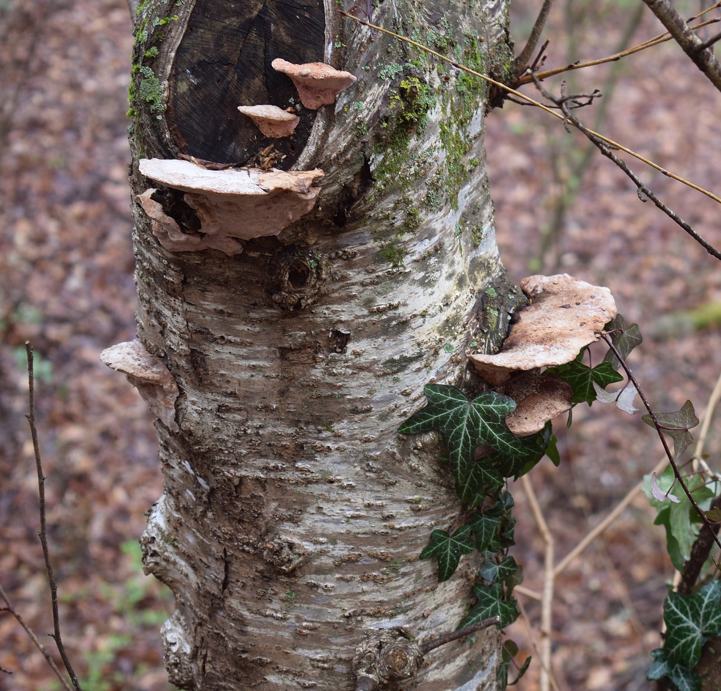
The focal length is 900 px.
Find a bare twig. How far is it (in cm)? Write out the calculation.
Position in the image: (458, 634)
Edges: (420, 649), (499, 618)
Span in the image = √((499 − 420)² + (649 − 618)²) = 85 px
Physical span ≈ 5.2 cm
Distance = focal length × physical span ÷ span in the image = 900 × 5.2 ÷ 85 = 55.1 cm
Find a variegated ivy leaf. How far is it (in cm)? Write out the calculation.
Position in the image: (466, 430)
Edges: (424, 392), (500, 479)
Span in the image = √((500 − 424)² + (479 − 392)²) = 116 px
Physical span ≈ 6.8 cm
Distance = focal length × physical span ÷ span in the image = 900 × 6.8 ÷ 116 = 52.8 cm
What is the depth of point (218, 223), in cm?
45.9
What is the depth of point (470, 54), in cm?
53.5
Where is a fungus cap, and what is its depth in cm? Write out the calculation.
Position in the image: (227, 203)
Edges: (142, 206), (316, 198)
Span in the image = √((316 − 142)² + (206 − 198)²) = 174 px
Physical span ≈ 8.7 cm
Distance = focal length × physical span ÷ span in the image = 900 × 8.7 ÷ 174 = 45.0 cm
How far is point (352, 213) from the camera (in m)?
0.487
